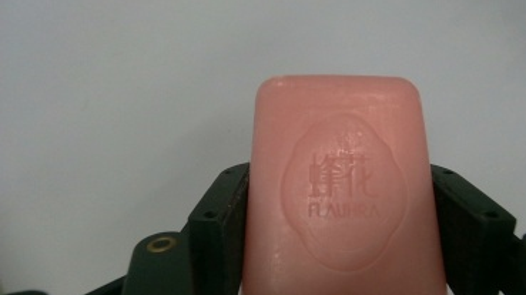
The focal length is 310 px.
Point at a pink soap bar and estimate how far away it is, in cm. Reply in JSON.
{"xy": [345, 275], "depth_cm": 6.8}
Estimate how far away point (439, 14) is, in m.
0.196
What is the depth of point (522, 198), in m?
0.152
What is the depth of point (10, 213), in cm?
14.6
